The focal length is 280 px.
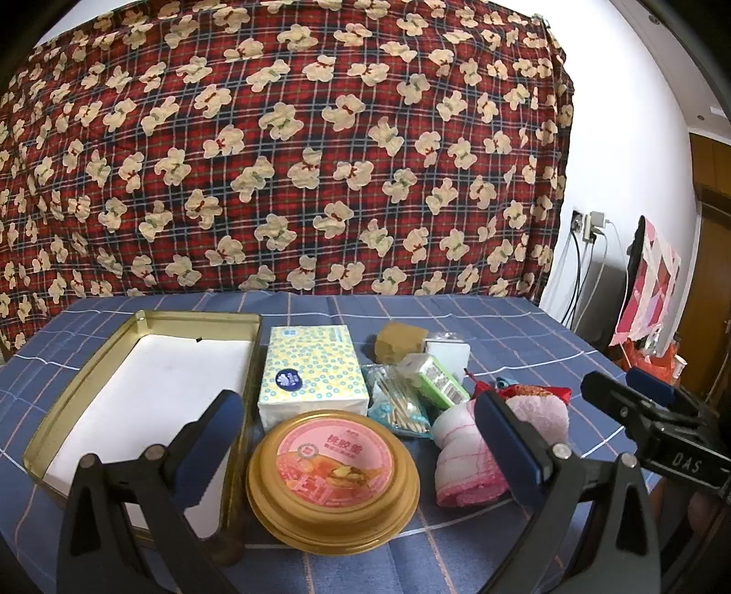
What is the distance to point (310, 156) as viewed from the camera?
43.4 centimetres

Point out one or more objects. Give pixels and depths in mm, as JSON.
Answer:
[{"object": "red plaid bear-print cloth", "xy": [283, 150], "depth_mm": 413}]

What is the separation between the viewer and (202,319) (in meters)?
0.336

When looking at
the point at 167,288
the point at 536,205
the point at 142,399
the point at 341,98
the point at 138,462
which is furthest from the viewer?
the point at 536,205

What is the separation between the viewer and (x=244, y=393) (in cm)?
20.8

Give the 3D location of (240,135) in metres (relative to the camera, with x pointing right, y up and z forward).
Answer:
(-0.202, 0.304, 0.379)

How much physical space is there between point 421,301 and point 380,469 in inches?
18.36

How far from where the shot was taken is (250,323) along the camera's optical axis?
1.130ft

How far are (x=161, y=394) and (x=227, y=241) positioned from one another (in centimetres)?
31.8

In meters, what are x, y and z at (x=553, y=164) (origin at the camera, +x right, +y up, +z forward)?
(0.509, 0.387, 0.518)

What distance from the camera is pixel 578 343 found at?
1.522ft

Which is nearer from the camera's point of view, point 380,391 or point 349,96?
point 380,391

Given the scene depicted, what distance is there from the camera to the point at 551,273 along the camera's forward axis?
0.717 metres

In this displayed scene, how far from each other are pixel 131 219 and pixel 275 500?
0.542 m

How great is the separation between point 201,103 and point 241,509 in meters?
0.573

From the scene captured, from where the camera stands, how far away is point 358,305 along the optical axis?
531 millimetres

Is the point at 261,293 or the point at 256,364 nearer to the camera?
the point at 256,364

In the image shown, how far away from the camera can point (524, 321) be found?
1.793 feet
